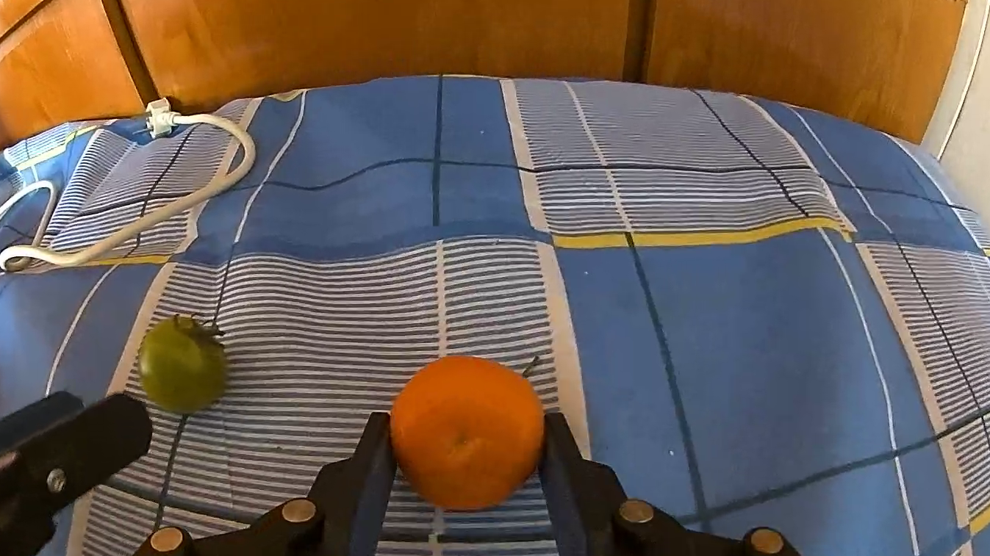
To blur out the green fruit at (183, 356) for privacy, which half of the image should I blur, left or right? left
Where would you grab the green fruit at (183, 356), its left or right side, to pull it in toward the middle of the image? right
